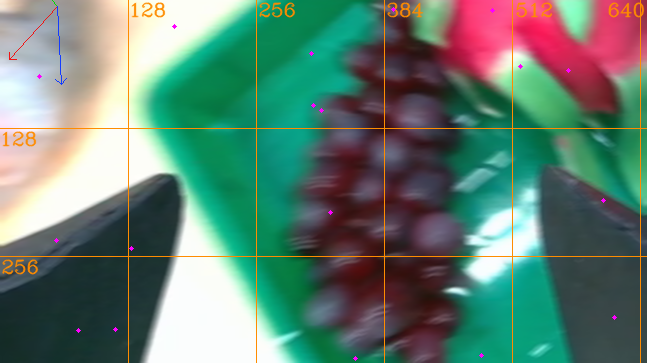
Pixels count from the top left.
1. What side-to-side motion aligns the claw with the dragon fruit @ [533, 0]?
Right: 0.064 m.
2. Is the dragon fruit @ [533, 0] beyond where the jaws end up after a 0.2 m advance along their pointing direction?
No.
